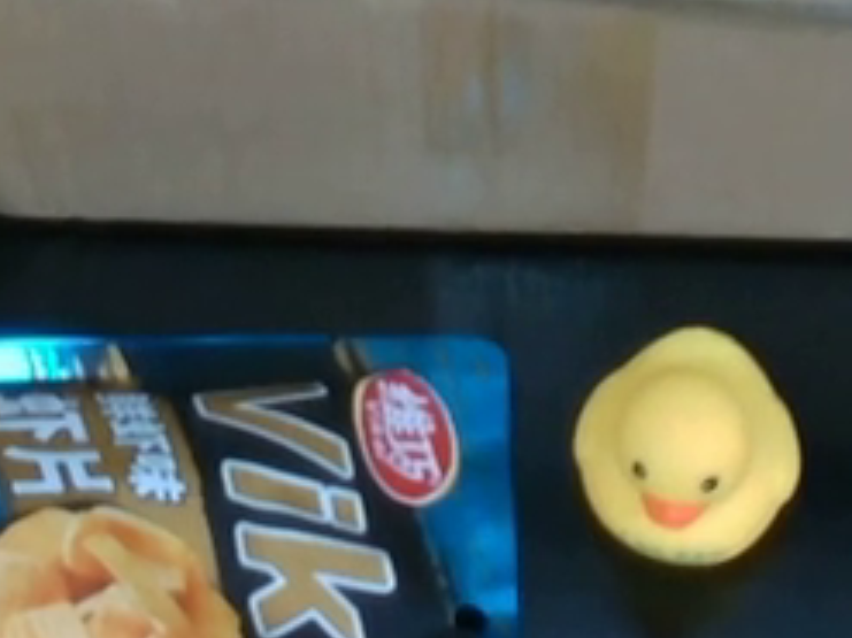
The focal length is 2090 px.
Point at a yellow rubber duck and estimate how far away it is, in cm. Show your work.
Position in the image: (688, 443)
Edges: (621, 364), (751, 547)
Size in pixels = √((751 - 621)² + (547 - 364)²) = 224 px
Actual size ≈ 4.6 cm
Depth = focal length × actual size / size in pixels = 2090 × 4.6 / 224 = 42.9 cm
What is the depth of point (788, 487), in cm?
44.9
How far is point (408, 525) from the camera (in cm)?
44.5
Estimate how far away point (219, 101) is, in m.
0.475
